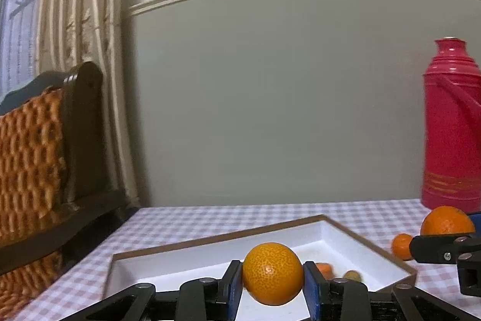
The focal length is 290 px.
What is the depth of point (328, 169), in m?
0.669
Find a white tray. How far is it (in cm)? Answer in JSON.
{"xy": [317, 239], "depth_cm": 46.4}
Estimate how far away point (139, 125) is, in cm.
69.0
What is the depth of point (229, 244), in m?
0.411
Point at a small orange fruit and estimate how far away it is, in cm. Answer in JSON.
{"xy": [272, 272], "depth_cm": 13.6}
